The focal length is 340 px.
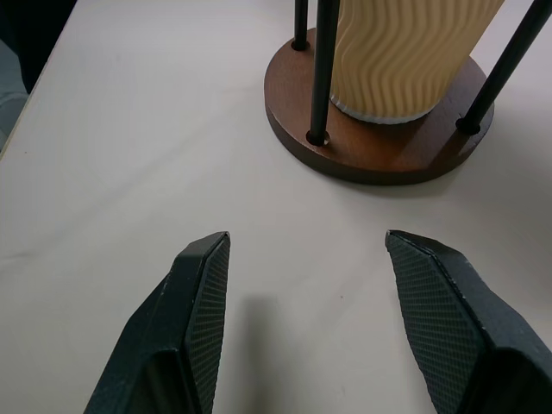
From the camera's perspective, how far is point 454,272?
7.1 centimetres

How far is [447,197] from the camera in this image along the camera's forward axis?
0.148 metres

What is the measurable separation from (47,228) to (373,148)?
14.1cm

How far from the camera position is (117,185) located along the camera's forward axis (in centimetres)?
15.1

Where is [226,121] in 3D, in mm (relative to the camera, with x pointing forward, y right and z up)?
(171, -23, 43)

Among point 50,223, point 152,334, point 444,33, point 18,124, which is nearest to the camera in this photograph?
point 152,334

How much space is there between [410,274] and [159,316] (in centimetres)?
6.1

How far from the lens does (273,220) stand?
14.1 centimetres

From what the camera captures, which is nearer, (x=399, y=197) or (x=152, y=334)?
(x=152, y=334)

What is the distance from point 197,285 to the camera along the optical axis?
0.070m

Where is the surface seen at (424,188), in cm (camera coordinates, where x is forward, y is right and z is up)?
(15.1, 6.8, 0.8)

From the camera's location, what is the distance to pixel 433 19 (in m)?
0.108

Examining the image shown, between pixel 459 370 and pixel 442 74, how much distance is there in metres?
0.112

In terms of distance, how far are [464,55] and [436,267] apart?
0.097m

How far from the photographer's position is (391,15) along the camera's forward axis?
109mm

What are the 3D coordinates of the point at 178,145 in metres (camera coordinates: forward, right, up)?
(0.162, -0.044, 0.030)

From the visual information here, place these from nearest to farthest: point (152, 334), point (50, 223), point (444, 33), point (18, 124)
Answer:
point (152, 334)
point (444, 33)
point (50, 223)
point (18, 124)

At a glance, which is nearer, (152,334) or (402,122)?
(152,334)

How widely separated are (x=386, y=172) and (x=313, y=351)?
0.076m

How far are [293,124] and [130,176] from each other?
7.7cm

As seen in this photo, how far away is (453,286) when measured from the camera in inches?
2.66

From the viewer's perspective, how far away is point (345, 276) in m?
0.126
